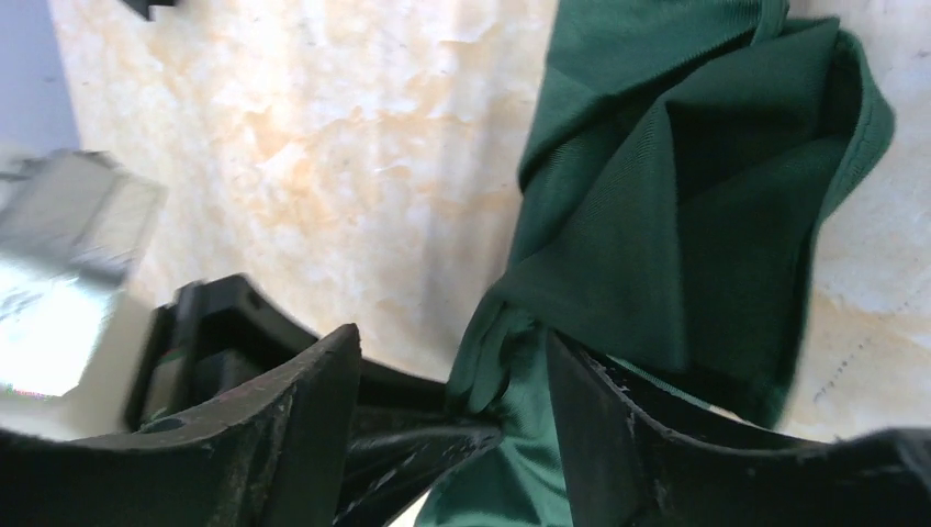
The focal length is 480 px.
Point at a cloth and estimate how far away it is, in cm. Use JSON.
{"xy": [713, 131], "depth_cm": 12.5}
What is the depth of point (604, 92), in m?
0.14
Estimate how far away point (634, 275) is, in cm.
12.8
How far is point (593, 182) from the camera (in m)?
0.14
